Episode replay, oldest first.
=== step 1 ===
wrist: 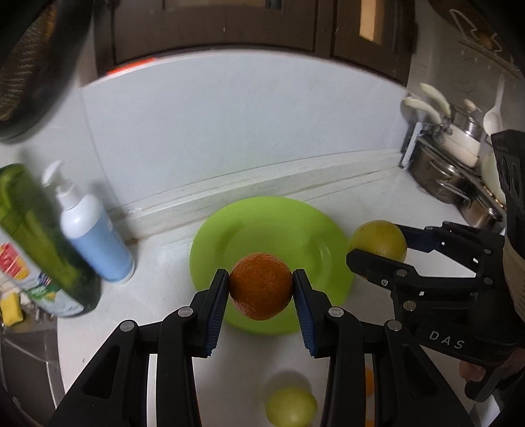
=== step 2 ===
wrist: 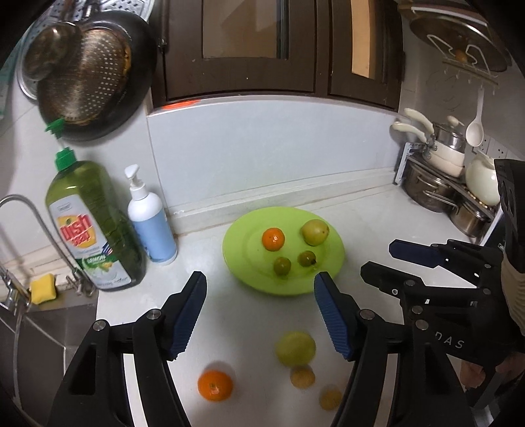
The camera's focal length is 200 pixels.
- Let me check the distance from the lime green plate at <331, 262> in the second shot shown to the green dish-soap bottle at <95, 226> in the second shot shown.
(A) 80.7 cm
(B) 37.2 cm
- B
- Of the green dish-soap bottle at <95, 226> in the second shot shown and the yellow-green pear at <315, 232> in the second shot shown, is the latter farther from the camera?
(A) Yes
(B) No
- A
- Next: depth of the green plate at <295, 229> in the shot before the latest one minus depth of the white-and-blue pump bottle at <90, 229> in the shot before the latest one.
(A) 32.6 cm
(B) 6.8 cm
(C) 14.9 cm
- C
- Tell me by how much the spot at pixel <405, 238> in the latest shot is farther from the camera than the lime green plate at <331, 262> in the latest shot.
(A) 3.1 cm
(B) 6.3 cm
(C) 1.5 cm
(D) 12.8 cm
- B
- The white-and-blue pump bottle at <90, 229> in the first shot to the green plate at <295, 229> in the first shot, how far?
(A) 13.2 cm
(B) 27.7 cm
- B
